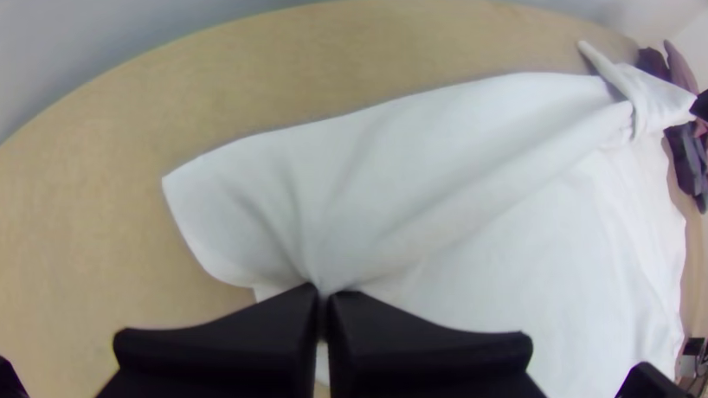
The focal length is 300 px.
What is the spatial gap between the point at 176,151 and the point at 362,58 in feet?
0.436

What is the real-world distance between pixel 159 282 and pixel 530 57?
13.49 inches

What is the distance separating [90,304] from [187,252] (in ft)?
0.263

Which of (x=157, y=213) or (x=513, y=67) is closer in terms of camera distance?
(x=157, y=213)

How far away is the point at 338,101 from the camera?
0.175 meters

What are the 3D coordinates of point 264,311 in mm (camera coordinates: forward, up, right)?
(67, -28, -22)

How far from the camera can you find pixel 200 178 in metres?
0.141

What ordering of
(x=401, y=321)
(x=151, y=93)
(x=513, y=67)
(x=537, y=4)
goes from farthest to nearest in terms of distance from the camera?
(x=537, y=4), (x=513, y=67), (x=151, y=93), (x=401, y=321)

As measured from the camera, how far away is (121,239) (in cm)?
13.3

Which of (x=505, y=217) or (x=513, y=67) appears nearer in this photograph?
(x=505, y=217)

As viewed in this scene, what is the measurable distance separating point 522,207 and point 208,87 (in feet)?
0.713

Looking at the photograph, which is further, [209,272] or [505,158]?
[505,158]

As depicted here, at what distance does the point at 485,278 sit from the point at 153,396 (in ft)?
0.574

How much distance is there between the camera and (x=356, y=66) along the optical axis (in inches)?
7.21

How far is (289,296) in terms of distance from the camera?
0.083 metres

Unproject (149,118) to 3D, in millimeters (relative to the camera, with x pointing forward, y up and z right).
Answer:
(151, 52, -126)

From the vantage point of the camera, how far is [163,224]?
0.140 meters

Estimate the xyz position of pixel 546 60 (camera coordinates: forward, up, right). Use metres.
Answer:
(0.232, 0.139, 0.198)

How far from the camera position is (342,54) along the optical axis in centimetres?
18.4

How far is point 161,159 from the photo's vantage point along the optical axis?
0.483 feet

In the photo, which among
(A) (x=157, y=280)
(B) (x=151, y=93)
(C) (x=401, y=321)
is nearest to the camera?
(C) (x=401, y=321)

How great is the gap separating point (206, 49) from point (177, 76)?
0.028m

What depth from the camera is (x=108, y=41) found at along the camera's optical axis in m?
0.148
